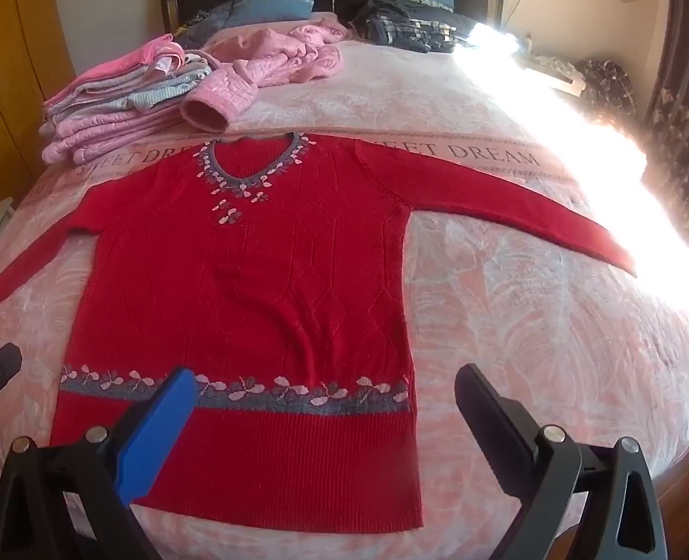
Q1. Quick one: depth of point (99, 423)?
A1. 22.5 cm, roughly.

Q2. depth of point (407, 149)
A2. Somewhere near 50.9 cm.

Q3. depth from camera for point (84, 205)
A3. Somewhere near 38.5 cm.

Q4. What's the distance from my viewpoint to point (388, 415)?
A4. Its depth is about 25.6 cm.

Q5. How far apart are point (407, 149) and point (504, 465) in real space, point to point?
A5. It comes to 52.4 cm.

